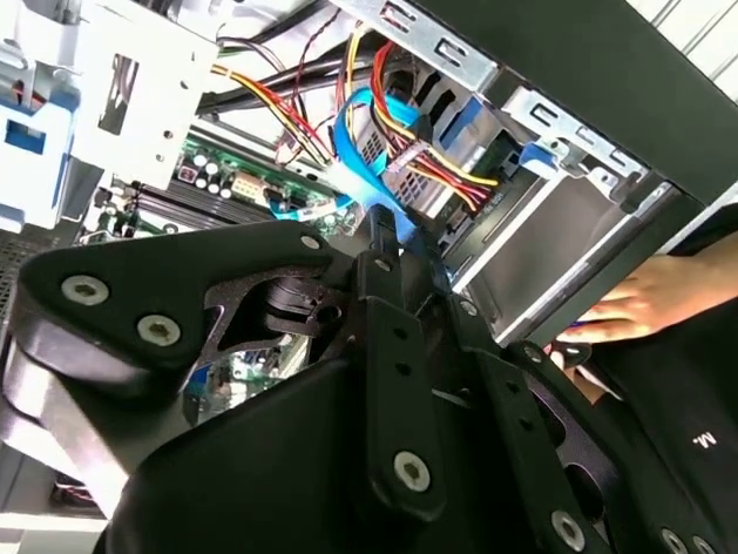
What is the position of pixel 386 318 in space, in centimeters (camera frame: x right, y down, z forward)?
(0.4, 0.9, 9.5)

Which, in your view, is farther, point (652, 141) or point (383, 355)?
point (652, 141)

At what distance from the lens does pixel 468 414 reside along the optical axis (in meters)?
0.091

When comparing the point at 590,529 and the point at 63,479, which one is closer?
the point at 590,529

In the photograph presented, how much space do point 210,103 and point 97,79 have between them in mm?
117

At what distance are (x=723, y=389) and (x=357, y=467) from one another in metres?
0.774

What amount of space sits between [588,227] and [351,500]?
0.239 metres

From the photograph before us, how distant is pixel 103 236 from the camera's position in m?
0.341

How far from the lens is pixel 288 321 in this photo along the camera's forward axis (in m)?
0.110

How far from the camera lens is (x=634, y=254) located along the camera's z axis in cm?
23.1

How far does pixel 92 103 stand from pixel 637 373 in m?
0.830

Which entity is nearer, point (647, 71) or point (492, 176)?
point (647, 71)

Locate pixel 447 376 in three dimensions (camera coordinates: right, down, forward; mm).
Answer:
(18, 23, 107)

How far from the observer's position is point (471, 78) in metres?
0.164

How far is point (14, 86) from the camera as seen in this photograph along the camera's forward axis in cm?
14.5

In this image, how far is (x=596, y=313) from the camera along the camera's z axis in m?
0.481

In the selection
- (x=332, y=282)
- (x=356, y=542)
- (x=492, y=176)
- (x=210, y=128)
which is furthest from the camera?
(x=210, y=128)

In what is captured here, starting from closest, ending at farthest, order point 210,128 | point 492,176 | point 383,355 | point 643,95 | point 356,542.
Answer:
point 356,542 → point 383,355 → point 643,95 → point 492,176 → point 210,128

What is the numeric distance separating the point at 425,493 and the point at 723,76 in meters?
0.455

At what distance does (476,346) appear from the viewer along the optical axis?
0.113 m

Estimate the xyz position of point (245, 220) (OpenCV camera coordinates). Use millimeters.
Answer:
(-95, -44, 358)

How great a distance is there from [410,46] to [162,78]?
0.083m

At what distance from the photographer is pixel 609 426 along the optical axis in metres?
0.107
